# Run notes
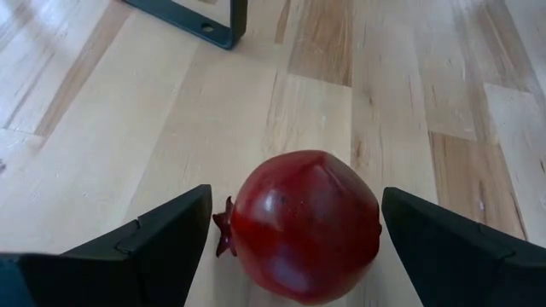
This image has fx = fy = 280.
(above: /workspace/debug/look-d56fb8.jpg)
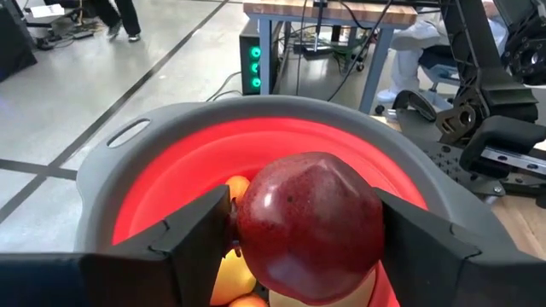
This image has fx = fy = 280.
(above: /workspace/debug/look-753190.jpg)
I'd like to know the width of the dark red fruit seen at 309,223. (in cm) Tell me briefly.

The dark red fruit seen at 309,223: about 4.2 cm.

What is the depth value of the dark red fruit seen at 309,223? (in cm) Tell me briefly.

Somewhere near 7.2 cm.

